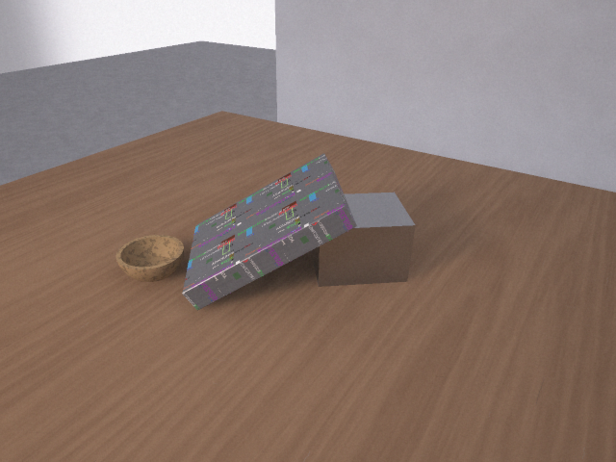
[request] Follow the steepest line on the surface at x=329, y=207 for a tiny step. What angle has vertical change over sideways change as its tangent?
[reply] 29 deg
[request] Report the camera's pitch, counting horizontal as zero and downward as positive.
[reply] 30 deg
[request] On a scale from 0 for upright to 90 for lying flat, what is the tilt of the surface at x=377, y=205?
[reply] 90 deg
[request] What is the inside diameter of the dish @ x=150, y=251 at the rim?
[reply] 4.6 cm
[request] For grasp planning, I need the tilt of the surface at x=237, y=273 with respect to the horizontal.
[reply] 90 deg
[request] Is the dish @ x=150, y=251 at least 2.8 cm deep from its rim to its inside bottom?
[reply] nope
